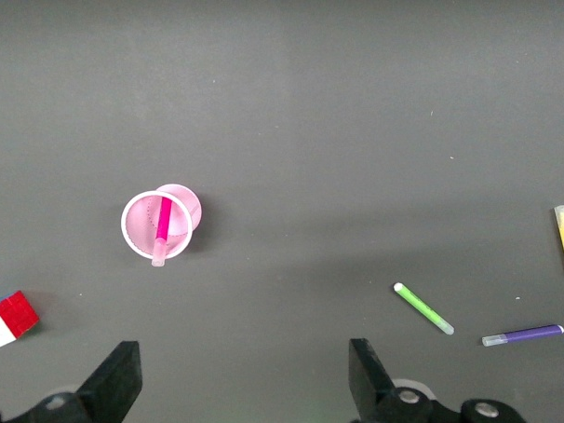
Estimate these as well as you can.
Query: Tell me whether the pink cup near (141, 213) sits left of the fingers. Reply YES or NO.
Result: YES
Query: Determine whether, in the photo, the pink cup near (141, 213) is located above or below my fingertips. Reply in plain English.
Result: The pink cup near (141, 213) appears above the fingertips in the photo.
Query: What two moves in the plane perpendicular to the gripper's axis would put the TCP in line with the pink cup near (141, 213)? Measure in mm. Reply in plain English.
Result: You'd move 170 mm to the left and 51 mm up.
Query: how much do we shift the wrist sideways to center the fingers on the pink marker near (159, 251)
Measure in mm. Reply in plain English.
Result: 130 mm to the left, more or less.
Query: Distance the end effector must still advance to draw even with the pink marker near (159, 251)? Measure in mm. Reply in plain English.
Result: 297 mm in the pointing direction.
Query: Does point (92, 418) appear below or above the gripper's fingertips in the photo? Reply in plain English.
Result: Point (92, 418) appears below the gripper's fingertips in the photo.
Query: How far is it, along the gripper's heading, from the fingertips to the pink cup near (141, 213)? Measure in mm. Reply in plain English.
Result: Approximately 346 mm.
